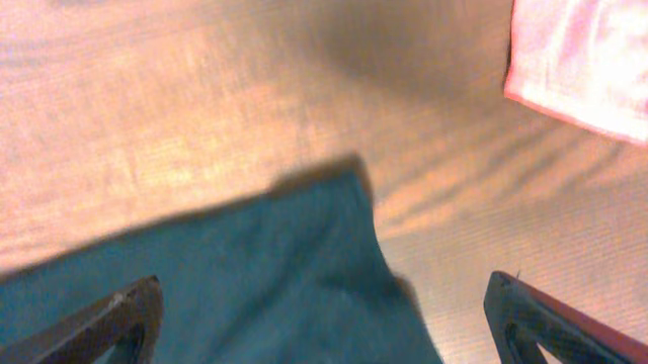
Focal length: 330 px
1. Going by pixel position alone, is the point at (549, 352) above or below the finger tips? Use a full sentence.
In the 2D image, the point at (549, 352) is below the finger tips.
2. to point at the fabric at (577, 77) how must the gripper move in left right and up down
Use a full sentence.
Pointing the fingers straight at the fabric at (577, 77) calls for a shift of 0.181m to the right and 0.042m up.
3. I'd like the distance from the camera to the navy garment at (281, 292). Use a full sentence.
The navy garment at (281, 292) lies at roughly 0.253m from the camera.
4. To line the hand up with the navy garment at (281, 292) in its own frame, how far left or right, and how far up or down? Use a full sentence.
Aligning the claw with the navy garment at (281, 292) in the end effector's frame takes 0.031m to the left and 0.113m down.
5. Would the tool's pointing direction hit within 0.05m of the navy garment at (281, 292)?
No.
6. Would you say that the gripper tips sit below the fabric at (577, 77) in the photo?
Yes.
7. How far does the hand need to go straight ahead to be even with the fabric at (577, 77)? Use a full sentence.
Depth-wise, along the approach, the fabric at (577, 77) lies in front of the fingers by 0.170m.
